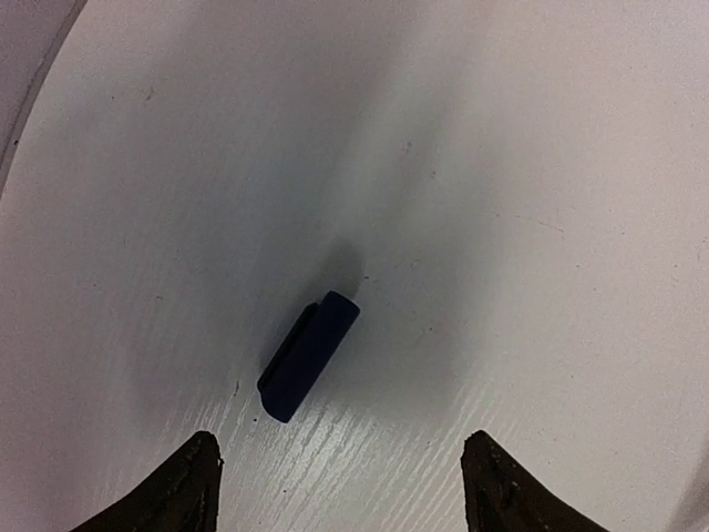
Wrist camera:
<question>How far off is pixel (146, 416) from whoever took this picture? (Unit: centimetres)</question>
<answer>Around 11.6 cm.</answer>
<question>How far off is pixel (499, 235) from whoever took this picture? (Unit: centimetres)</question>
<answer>Around 11.8 cm.</answer>
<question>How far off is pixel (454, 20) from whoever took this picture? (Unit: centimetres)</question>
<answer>Around 10.8 cm.</answer>
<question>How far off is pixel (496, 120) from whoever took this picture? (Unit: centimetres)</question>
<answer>Around 11.4 cm.</answer>
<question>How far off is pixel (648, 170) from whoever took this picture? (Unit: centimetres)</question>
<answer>Around 12.2 cm.</answer>
